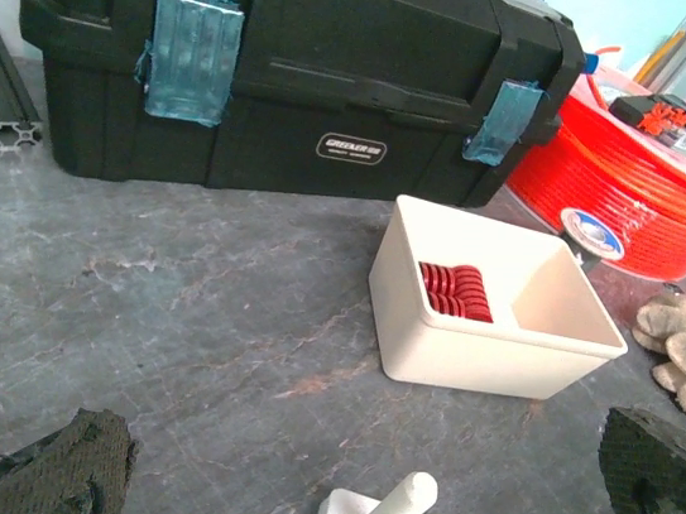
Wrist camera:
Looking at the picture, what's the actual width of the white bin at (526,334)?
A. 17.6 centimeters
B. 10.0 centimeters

A.

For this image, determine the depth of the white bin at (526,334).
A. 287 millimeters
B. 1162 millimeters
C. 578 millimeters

A.

